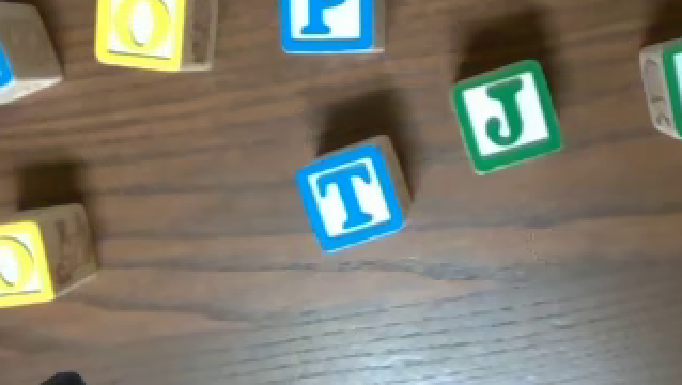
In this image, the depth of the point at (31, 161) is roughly 28.6 centimetres.
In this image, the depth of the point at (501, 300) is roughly 25.9 centimetres.
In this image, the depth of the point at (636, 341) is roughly 25.1 centimetres.
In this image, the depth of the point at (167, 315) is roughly 28.7 centimetres.
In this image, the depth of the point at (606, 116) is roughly 23.8 centimetres.
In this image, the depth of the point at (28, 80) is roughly 25.6 centimetres.
